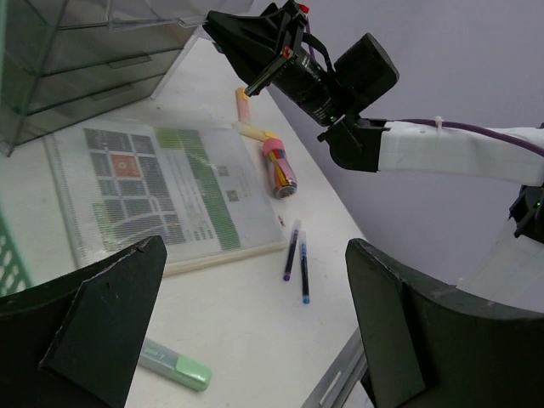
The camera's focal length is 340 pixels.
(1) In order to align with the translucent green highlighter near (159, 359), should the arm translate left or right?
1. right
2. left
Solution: 2
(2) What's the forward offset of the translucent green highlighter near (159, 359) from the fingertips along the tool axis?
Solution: 9mm
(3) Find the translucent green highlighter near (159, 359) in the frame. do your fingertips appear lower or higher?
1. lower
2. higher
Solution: 2
